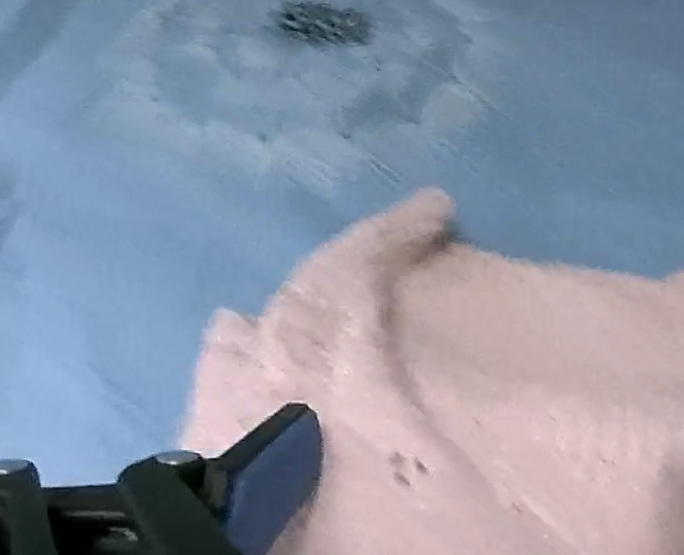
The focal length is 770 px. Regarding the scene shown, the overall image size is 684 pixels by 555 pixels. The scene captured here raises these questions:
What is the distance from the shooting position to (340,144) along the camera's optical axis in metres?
0.283

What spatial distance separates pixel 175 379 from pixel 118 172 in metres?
0.092

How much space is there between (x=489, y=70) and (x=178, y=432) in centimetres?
20.3

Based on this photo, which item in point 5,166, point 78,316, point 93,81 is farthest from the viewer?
point 93,81

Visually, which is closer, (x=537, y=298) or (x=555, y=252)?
(x=537, y=298)

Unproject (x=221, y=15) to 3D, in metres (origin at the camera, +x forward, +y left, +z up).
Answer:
(0.340, 0.059, 0.119)

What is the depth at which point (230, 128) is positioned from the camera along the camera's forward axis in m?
0.288

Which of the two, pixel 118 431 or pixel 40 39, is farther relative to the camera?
pixel 40 39

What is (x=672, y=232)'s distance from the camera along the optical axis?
0.258 m

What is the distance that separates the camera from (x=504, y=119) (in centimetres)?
29.6

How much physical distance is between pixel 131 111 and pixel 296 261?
0.104 m

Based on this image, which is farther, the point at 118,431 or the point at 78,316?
the point at 78,316

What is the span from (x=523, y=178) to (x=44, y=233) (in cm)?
17.4

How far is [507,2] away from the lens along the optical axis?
1.180ft

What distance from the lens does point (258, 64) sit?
31.6 cm

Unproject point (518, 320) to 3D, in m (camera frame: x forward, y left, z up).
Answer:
(0.216, -0.050, -0.013)

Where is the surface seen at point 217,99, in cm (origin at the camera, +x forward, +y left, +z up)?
(30.0, 5.1, 7.0)

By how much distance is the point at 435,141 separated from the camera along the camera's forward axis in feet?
0.934

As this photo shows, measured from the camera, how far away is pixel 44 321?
0.233m

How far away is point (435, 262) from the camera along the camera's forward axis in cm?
23.0

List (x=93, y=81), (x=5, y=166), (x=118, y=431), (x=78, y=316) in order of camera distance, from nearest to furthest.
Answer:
(x=118, y=431) < (x=78, y=316) < (x=5, y=166) < (x=93, y=81)

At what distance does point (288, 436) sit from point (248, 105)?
0.192 m

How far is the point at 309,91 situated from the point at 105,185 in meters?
0.090
